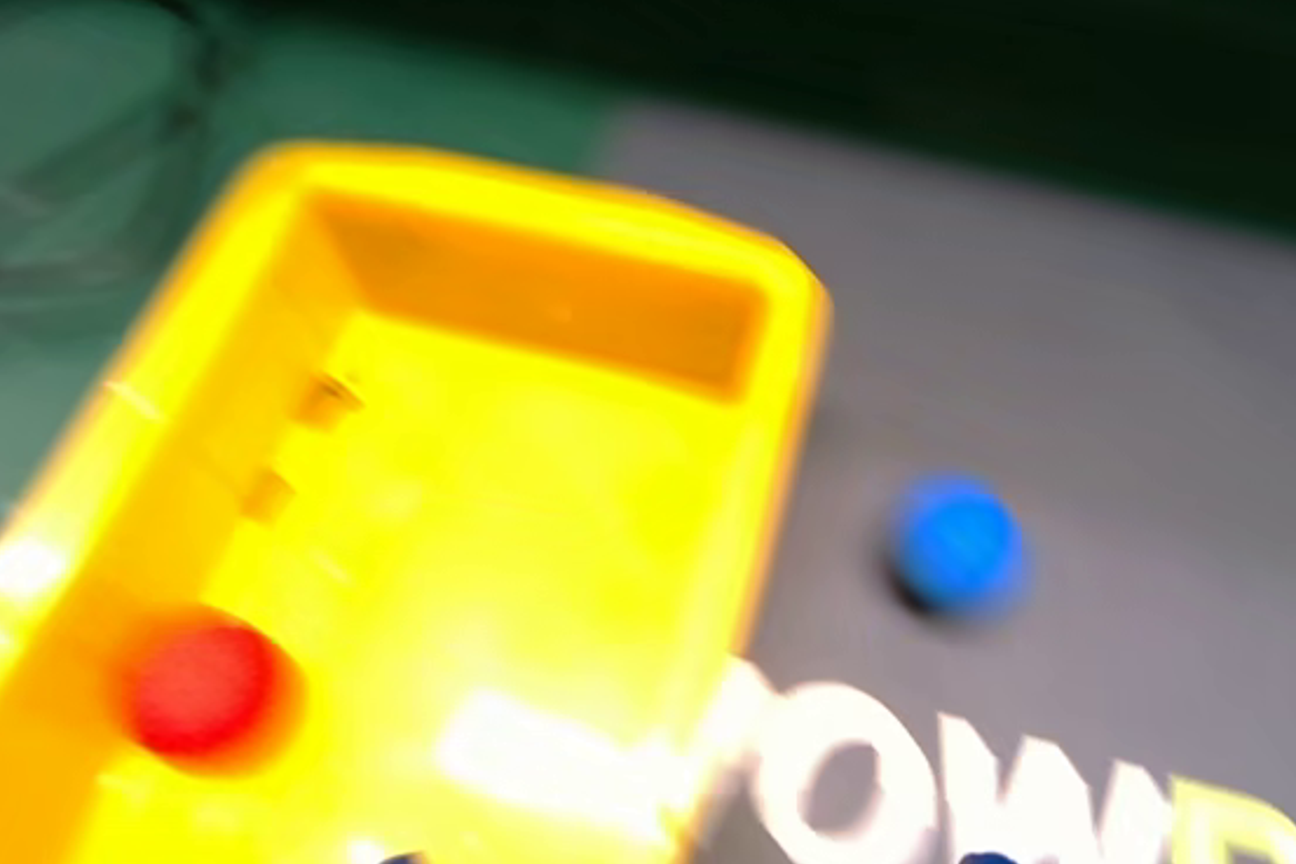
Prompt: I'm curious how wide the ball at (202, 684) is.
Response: 3.2 centimetres

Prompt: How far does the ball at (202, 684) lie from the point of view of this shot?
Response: 18.5 centimetres

